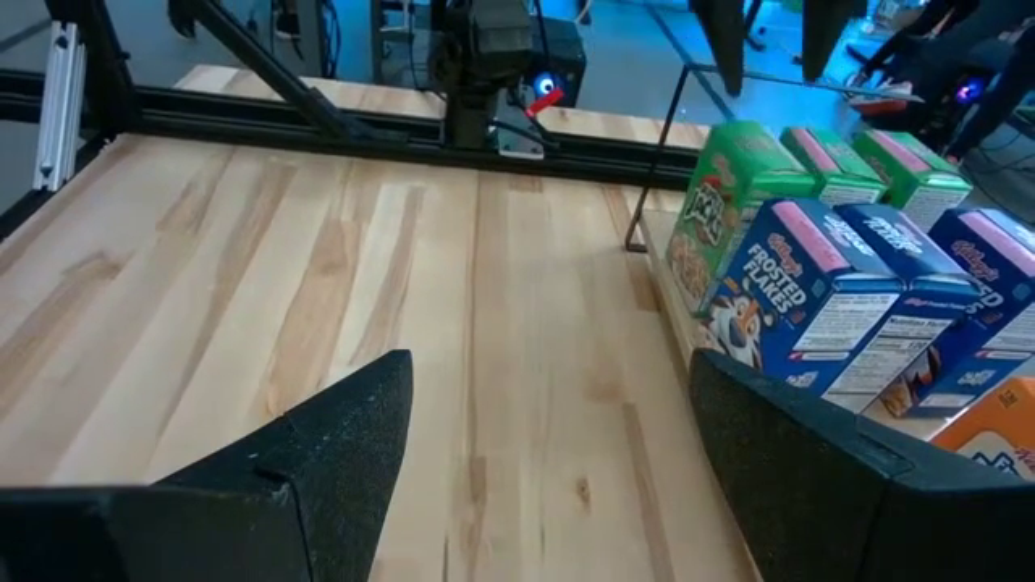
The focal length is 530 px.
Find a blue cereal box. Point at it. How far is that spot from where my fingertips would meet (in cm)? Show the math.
Where the fingertips would meet: pixel (566, 375), depth ~ 10.9 cm
Blue cereal box: pixel (811, 288), depth ~ 25.7 cm
Ahead = object depth - fingertip depth = 25.7 - 10.9 = 14.8 cm
Right of the fingertips ~ 13.5 cm
Down from the fingertips ~ -1.7 cm
Distance = sqrt(ahead**2 + right**2 + down**2) = sqrt(14.8**2 + 13.5**2 + (-1.7)**2) = 20.1 cm
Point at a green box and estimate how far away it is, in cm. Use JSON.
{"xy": [849, 185], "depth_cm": 32.6}
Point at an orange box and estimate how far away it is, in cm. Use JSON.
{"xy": [990, 435], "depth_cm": 22.2}
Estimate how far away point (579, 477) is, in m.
0.334
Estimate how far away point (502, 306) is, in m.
0.438
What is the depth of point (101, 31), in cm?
48.5
